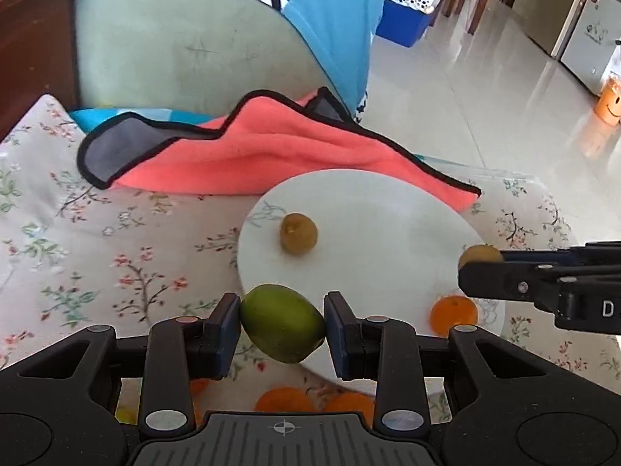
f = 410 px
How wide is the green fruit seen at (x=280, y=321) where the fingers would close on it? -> Approximately 3.2 centimetres.
